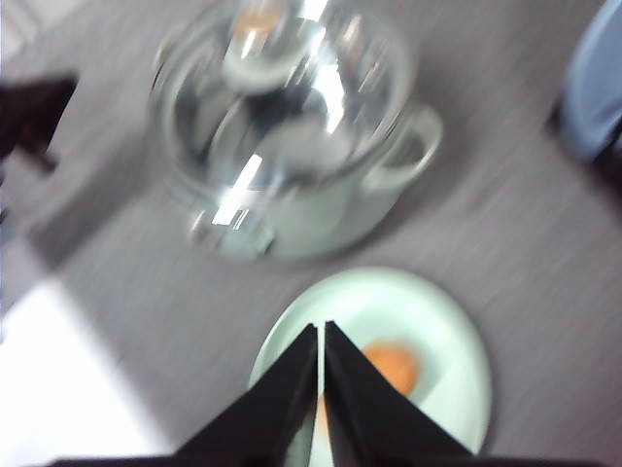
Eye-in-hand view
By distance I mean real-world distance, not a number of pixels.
The Euclidean distance from the spot at (41, 393) to the spot at (3, 250) measures eight inches.
The Euclidean distance from the spot at (235, 75) to the spot at (310, 443) measures thirteen inches.
The Euclidean distance from the spot at (290, 296) to the spot at (516, 296) measures nine inches.
The spot at (310, 443) lies at roughly four inches from the camera.
The spot at (484, 192) appears at a camera distance of nineteen inches.
The spot at (516, 296) appears at a camera distance of seventeen inches.
